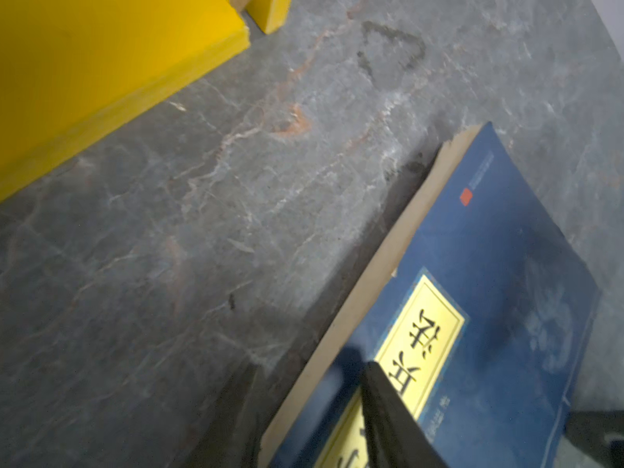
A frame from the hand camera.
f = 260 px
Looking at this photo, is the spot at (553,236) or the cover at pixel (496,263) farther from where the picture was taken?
The spot at (553,236)
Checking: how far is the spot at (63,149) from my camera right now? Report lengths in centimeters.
8.5 centimeters
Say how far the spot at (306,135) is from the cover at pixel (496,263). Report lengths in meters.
0.108 meters
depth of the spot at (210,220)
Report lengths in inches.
4.0 inches
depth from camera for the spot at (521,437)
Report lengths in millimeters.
123 millimeters
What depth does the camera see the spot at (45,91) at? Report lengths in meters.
0.080 meters
